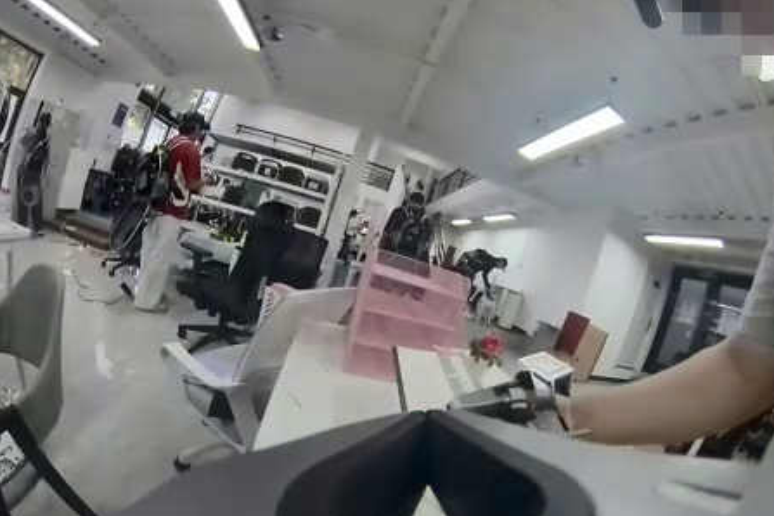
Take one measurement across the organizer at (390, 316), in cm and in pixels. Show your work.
Actual size ≈ 28.2 cm
Edge pixels: (353, 307), (464, 335)
Apparent size = √((464 − 353)² + (335 − 307)²) = 114 px
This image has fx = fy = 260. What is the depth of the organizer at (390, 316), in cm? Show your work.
Distance = focal length × actual size / apparent size = 260 × 28.2 / 114 = 64.3 cm
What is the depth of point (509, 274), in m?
5.344
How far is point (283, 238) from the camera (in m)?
1.637
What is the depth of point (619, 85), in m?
1.461
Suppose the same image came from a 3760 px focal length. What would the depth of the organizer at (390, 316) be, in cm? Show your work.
Distance = focal length × actual size / apparent size = 3760 × 28.2 / 114 = 930.1 cm
